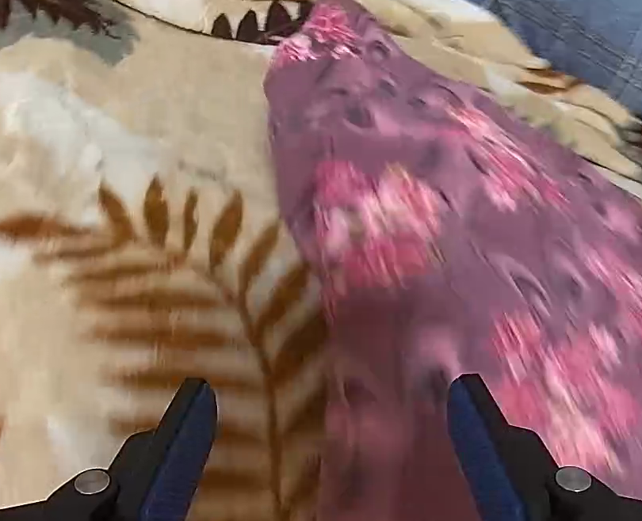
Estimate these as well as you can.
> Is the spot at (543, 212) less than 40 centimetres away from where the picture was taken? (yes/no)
Yes
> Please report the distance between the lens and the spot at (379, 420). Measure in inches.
Roughly 5.5 inches
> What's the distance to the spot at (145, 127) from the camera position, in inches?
Roughly 8.6 inches
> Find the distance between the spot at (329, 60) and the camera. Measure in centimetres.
Roughly 20.3 centimetres
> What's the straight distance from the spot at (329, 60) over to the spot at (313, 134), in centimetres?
Roughly 4.2 centimetres
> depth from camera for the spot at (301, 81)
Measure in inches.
Roughly 8.0 inches
